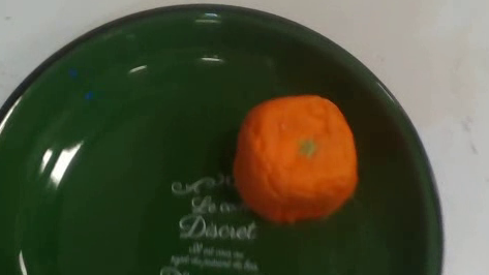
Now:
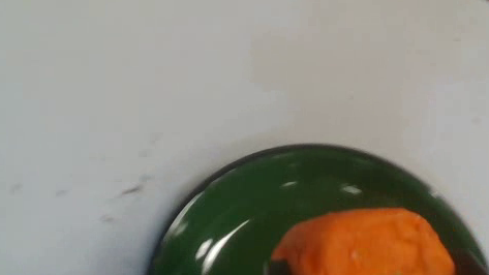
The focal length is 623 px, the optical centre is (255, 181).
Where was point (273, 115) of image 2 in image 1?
out of view
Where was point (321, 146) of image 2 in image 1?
[192, 5]
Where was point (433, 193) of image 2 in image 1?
[344, 51]
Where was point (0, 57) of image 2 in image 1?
out of view
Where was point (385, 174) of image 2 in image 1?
[281, 34]
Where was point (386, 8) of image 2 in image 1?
out of view
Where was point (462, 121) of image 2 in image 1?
out of view
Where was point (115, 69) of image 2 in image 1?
out of view
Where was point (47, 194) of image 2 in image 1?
out of view
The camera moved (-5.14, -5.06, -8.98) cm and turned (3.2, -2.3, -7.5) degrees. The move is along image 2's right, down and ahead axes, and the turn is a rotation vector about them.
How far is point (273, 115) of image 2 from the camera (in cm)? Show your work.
In image 1: out of view, so can't triangulate
Depth ≈ 44.6 cm
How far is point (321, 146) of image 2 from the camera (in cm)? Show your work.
In image 1: (192, 5)
Lens distortion: small
Without the rotation = (192, 5) rotated by (-3.2, 2.3, 7.5) degrees = (239, 37)
Shift in y = 37 − 146 = -109 px
Pixels from centre = 37 − 181 = -144 px
Depth = (focal length × move down − pixels from centre × move ahead) ÷ shift = (623 × (-5.06) − (-144) × (-8.98)) ÷ (-109) = (-3152.38 − 1293.12) ÷ (-109) = -4445.5 ÷ (-109) = 40.8 cm
